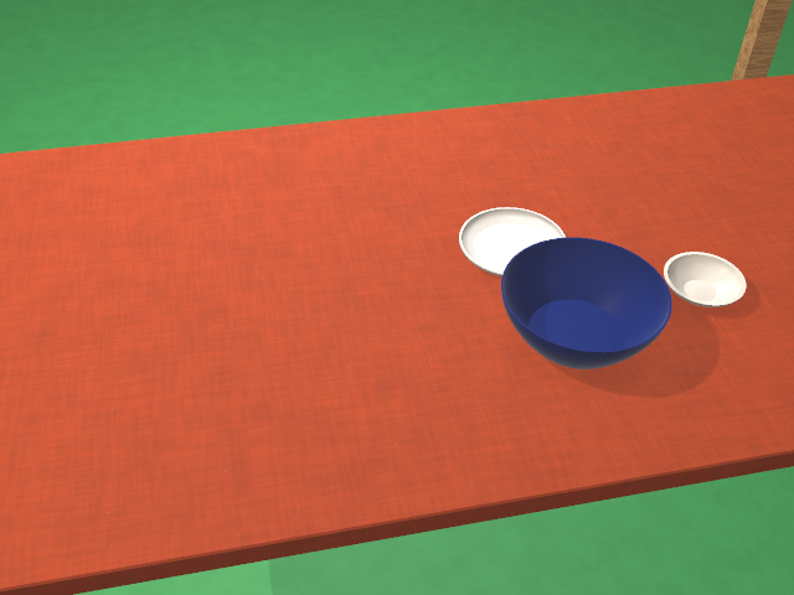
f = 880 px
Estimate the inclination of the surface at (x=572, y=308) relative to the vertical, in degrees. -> 90
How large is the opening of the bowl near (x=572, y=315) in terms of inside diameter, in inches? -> 7.2
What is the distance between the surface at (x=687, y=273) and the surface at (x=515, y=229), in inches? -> 8.8
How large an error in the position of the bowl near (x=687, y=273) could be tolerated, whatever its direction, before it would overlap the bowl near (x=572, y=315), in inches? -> 2.1
